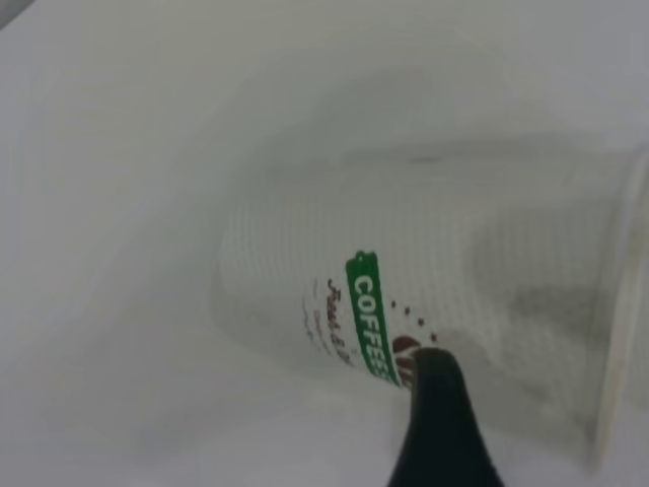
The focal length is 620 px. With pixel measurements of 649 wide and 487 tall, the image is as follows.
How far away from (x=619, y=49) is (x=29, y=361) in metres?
0.296

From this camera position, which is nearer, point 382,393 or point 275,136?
point 382,393

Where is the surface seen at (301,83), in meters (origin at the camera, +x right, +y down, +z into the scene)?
(-0.013, -0.073, 0.271)

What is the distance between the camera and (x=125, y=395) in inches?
11.40

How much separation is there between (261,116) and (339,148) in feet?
0.136

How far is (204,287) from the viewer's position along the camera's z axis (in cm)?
28.0

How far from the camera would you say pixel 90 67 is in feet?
1.030

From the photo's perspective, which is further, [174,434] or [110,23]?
[110,23]

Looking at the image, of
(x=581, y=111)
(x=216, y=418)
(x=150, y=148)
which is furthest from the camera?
(x=150, y=148)

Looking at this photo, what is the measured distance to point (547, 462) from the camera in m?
0.224

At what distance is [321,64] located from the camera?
0.882 ft

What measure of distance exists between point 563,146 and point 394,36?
8.2 cm

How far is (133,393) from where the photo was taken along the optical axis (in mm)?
288

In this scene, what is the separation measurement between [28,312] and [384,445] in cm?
19.2

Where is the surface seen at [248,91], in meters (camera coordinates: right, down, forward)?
(-0.037, -0.072, 0.281)

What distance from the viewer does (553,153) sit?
23.2 centimetres

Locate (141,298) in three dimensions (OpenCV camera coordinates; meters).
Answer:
(-0.089, 0.022, 0.291)

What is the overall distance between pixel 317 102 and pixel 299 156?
0.96 inches

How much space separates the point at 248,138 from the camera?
27.8 centimetres

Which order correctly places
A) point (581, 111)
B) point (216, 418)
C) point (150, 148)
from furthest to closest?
point (150, 148) > point (216, 418) > point (581, 111)

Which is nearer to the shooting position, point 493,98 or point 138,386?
point 493,98

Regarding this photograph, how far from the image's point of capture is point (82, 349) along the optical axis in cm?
30.0

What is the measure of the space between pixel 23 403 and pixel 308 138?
194mm
